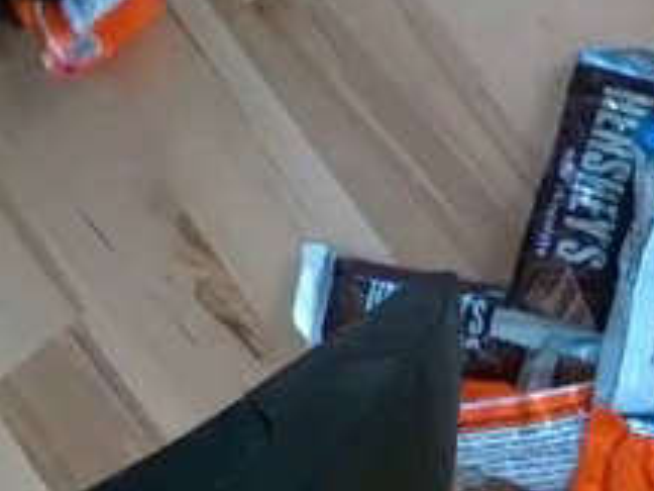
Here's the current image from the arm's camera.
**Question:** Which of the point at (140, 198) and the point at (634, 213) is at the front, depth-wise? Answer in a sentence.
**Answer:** Weighing the point at (140, 198) against the point at (634, 213) for camera distance, the nearer is the point at (634, 213).

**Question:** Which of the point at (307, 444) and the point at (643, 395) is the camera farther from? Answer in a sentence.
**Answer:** Comparing the point at (307, 444) with the point at (643, 395), the object at greater depth is the point at (643, 395).

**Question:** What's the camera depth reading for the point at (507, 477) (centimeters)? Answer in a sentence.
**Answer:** Seen from the camera, the point at (507, 477) lies at a depth of 26.9 centimeters.

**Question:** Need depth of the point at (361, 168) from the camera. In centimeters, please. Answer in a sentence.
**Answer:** The range from the camera to the point at (361, 168) is 30.1 centimeters.

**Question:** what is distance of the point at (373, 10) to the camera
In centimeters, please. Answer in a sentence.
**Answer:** The distance from the camera to the point at (373, 10) is 29.8 centimeters.

